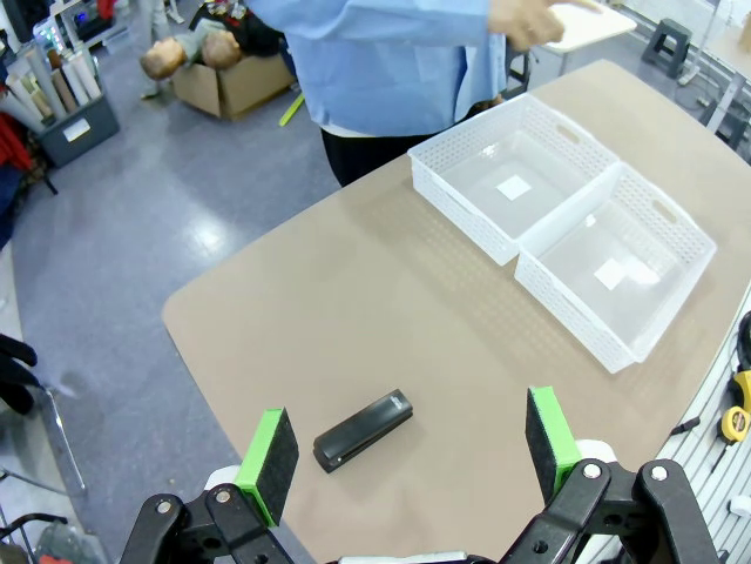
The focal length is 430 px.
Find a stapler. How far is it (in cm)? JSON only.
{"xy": [364, 430], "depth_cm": 43.3}
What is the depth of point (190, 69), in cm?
197.4
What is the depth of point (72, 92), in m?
1.851
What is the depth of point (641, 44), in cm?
265.8
